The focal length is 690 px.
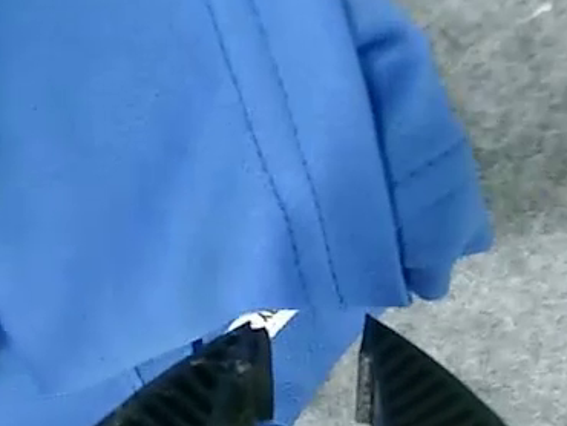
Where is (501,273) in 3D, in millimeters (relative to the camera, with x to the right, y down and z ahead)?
(48, 13, 151)

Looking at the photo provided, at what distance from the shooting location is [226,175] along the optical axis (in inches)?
5.07

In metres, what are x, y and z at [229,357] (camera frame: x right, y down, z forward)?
(-0.010, 0.026, 0.122)

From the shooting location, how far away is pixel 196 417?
0.106 meters

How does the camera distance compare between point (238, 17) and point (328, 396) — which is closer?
point (238, 17)

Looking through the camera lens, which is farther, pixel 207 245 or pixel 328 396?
pixel 328 396

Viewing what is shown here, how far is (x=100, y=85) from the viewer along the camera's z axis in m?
0.121

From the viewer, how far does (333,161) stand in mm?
126

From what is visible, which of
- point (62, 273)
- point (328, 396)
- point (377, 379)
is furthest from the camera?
point (328, 396)

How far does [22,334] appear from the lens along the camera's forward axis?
0.472 feet

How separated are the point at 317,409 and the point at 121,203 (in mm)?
83

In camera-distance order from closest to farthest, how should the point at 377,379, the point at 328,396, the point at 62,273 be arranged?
the point at 377,379
the point at 62,273
the point at 328,396

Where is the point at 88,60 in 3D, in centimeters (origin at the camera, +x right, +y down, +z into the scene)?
(-3.2, -2.5, 11.9)

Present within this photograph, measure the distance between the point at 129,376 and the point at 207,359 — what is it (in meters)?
0.040

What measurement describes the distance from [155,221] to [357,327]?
4.8 centimetres

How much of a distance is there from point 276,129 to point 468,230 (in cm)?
4.2

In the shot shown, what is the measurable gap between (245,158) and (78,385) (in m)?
0.063

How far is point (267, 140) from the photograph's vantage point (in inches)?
4.93

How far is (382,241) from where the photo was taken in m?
0.131

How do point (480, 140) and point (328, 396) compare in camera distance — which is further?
point (328, 396)

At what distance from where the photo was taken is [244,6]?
0.381 ft

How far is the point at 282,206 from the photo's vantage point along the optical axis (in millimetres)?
130

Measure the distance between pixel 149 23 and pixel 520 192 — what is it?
78 millimetres
